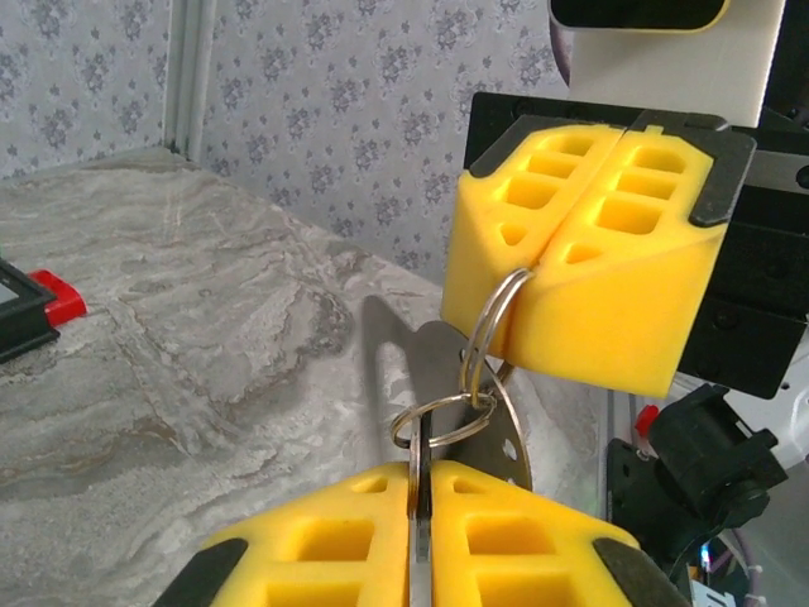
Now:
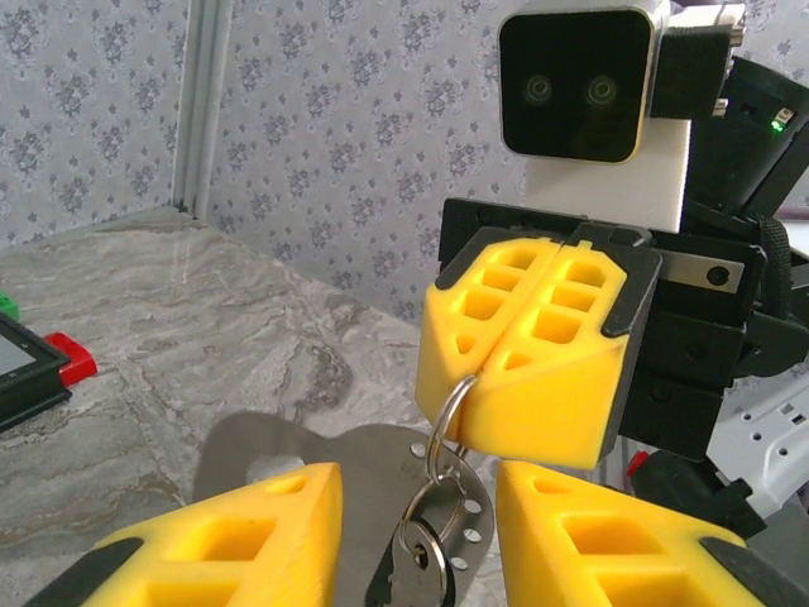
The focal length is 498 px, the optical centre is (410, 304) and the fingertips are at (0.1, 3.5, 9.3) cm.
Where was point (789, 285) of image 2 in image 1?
out of view
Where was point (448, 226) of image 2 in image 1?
[478, 123]
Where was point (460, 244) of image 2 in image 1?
[496, 136]
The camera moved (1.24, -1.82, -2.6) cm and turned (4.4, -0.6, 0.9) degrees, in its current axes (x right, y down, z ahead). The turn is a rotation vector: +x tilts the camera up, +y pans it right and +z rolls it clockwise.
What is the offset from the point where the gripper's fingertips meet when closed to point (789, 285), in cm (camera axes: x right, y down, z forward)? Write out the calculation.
Same point in image 1: out of view, so can't triangulate
Depth by eye: about 23.1 cm
Right of the camera: about 17.8 cm
Down from the camera: about -0.9 cm
Offset = (right, down, depth) - fingertips = (17.8, -0.9, 23.1) - (0.1, 3.5, 9.3) = (17.7, -4.4, 13.8) cm
Would the fingertips close on that exact spot? no
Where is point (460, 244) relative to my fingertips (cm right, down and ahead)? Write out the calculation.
Same point in image 1: (496, 136)
Lens distortion: small
Without the rotation = (496, 136) rotated by (-4.4, 0.6, -0.9) degrees = (497, 176)
Disparity in y = 176 - 244 = -68 px
Pixels from centre = 176 - 304 = -128 px
Depth = (focal length * move down - pixels from centre * move ahead) / disparity = (498 * (-1.82) - (-128) * (-2.6)) / (-68) = (-906.36 - 332.8) / (-68) = -1239.16 / (-68) = 18.2 cm
Right of the camera = (x - centre x) * depth / focal length = (460 - 410) * 18.2 / 498 = 1.8 cm
Down from the camera = (y - centre y) * depth / focal length = (244 - 304) * 18.2 / 498 = -2.2 cm
Offset = (right, down, depth) - fingertips = (1.8, -2.2, 18.2) - (0.1, 3.5, 9.3) = (1.7, -5.7, 8.9) cm
Would the fingertips close on that exact spot? no
